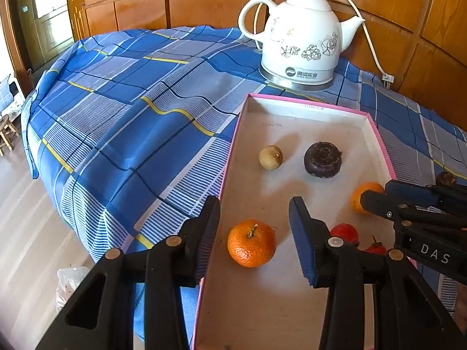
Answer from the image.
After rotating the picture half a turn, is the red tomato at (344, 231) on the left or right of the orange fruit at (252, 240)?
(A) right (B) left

B

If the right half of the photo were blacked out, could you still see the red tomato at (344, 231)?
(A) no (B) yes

A

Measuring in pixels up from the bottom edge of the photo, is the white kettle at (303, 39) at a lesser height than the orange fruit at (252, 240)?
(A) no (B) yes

A

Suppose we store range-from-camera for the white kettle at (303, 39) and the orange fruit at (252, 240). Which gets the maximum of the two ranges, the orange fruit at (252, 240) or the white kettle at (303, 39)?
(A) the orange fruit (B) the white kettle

B

